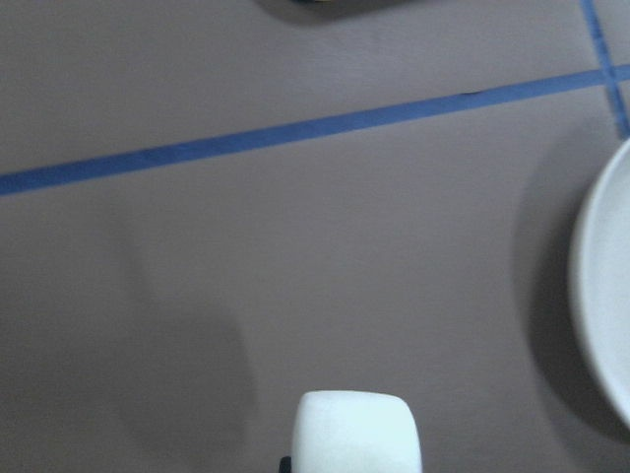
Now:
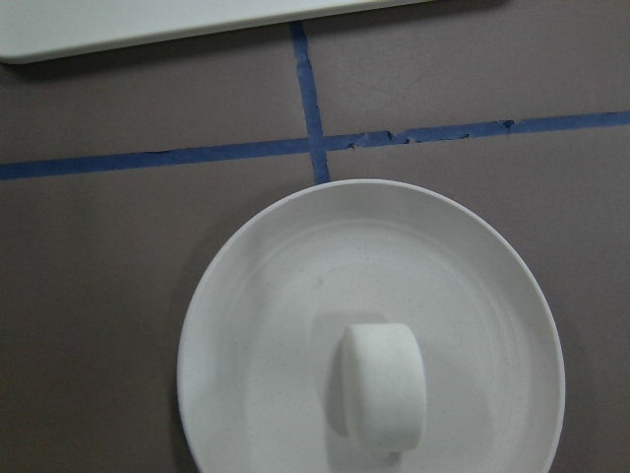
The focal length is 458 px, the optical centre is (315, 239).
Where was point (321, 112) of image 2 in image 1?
[605, 41]
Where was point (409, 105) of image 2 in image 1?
out of view
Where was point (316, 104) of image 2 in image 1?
[599, 33]
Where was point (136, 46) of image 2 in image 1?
out of view
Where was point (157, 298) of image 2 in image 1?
[511, 244]
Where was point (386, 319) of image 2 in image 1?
out of view
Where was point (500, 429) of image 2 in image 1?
out of view
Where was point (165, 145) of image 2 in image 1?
[479, 84]
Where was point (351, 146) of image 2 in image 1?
out of view
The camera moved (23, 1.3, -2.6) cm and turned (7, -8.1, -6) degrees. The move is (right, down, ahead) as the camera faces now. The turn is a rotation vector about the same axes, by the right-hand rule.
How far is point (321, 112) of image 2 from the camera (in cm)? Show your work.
Match in image 1: (605, 41)
Lens distortion: small
Corrected for the turn = (605, 41) rotated by (-7, 8.1, 6) degrees = (708, 123)
Parallax in x = 708 - 321 = 387 px
Pixels from centre = 708 - 315 = 393 px
Depth = (focal length * move right - pixels from centre * move ahead) / parallax = (458 * 23 - 393 * (-2.6)) / 387 = (10534 - (-1021.8)) / 387 = 11555.8 / 387 = 29.9 cm
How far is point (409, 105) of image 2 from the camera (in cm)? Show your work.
Match in image 1: out of view, so can't triangulate
Depth by eye ≈ 30.2 cm
